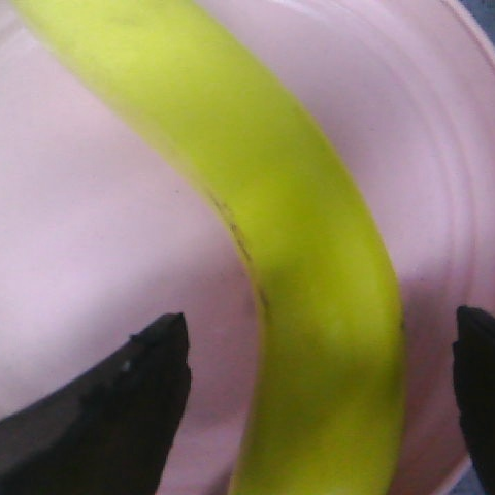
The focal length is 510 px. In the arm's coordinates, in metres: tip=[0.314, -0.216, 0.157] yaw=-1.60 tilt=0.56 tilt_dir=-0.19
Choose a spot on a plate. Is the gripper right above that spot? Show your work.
Plate: at (92, 206)
Going straight down, the gripper lands at: (315, 369)
Gap right in the image ≈ -0.063 m
Gap up in the image ≈ 0.043 m
Image right, in the arm's axes = (cos(yaw), sin(yaw)) = (cos(-1.60), sin(-1.60)) = (-0.029, -1.000)
Image up, in the arm's axes = (-sin(yaw), cos(yaw)) = (1.000, -0.029)
Move = gap right × image right + gap up × image up = -0.063 × (-0.029, -1.000) + 0.043 × (1.000, -0.029) = (0.045, 0.062) m
Goal = tip + move = (0.314, -0.216) + (0.045, 0.062) = (0.359, -0.154) m
Distance to move = √(0.045² + 0.062²) = 0.077 m
Lined up (within 0.02 m)? 0.077 ≥ 0.02, so no
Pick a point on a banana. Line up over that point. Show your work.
Banana: at (298, 268)
Going straight down, the gripper lands at: (315, 369)
Gap right in the image ≈ -0.005 m
Gap up in the image ≈ 0.024 m
Image right, in the arm's axes = (cos(yaw), sin(yaw)) = (cos(-1.60), sin(-1.60)) = (-0.029, -1.000)
Image up, in the arm's axes = (-sin(yaw), cos(yaw)) = (1.000, -0.029)
Move = gap right × image right + gap up × image up = -0.005 × (-0.029, -1.000) + 0.024 × (1.000, -0.029) = (0.024, 0.004) m
Goal = tip + move = (0.314, -0.216) + (0.024, 0.004) = (0.338, -0.212) m
Distance to move = √(0.024² + 0.004²) = 0.024 m
Lined up before moving (within 0.02 m)? 0.024 ≥ 0.02, so no
